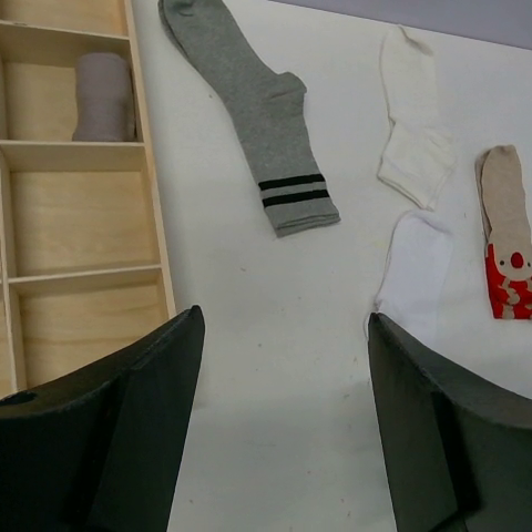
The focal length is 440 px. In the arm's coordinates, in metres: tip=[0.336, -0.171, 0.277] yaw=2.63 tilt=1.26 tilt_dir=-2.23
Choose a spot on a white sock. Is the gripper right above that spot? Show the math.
White sock: pixel (422, 244)
Going straight down, the gripper lands at: (171, 380)
Gap right in the picture ≈ 0.273 m
Gap up in the picture ≈ 0.172 m
Picture right, in the arm's axes = (cos(yaw), sin(yaw)) = (cos(2.63), sin(2.63)) = (-0.872, 0.490)
Picture up, in the arm's axes = (-sin(yaw), cos(yaw)) = (-0.490, -0.872)
Move = gap right · picture right + gap up · picture up = 0.273 · (-0.872, 0.490) + 0.172 · (-0.490, -0.872) = (-0.322, -0.016) m
Target = tip + move = (0.336, -0.171) + (-0.322, -0.016) = (0.014, -0.187) m
Distance to move = √((-0.322)² + (-0.016)²) = 0.322 m
Lined up (within 0.02 m)? 0.322 ≥ 0.02, so no
